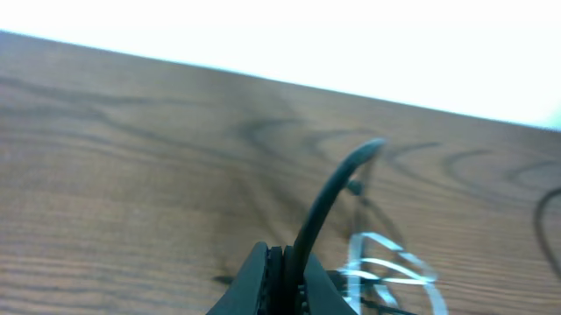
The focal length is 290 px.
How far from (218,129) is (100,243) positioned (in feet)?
0.583

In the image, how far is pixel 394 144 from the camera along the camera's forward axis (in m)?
0.406

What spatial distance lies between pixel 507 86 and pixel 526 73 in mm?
26

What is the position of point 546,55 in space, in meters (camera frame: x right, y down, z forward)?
(0.328, -0.127, 0.351)

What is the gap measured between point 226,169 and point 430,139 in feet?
0.991

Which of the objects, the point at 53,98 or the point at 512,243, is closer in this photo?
the point at 53,98

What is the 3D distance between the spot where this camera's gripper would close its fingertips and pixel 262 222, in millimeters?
231

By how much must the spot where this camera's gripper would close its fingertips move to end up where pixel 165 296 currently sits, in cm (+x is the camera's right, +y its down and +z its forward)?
(-11.2, 10.0, 17.6)

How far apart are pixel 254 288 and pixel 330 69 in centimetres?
37.2

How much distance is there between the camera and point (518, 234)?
0.378 m

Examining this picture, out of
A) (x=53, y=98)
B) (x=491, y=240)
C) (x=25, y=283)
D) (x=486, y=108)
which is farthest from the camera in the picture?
(x=486, y=108)

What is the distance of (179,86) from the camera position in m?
0.382

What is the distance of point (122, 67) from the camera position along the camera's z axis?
1.242 feet

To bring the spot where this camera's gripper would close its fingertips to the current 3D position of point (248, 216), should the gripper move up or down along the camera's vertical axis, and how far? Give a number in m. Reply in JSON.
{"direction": "down", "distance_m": 0.033}

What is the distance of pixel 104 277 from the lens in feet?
0.883

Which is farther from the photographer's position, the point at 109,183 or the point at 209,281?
the point at 109,183

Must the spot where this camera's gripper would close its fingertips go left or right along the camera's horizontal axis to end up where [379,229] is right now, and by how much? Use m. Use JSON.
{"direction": "right", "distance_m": 0.118}

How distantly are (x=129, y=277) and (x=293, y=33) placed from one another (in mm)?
322

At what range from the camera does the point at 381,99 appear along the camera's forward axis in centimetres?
44.0

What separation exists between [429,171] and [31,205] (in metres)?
0.474

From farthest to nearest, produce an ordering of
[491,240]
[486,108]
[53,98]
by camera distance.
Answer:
[486,108]
[491,240]
[53,98]

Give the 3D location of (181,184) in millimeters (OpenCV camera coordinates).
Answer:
(-115, 30, 323)

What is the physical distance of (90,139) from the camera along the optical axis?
327 mm

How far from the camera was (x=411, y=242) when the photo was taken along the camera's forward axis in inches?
13.54

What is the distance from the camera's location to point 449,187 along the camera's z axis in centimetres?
39.1

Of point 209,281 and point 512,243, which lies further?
point 512,243

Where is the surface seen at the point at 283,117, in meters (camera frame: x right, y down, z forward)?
(0.001, -0.055, 0.391)
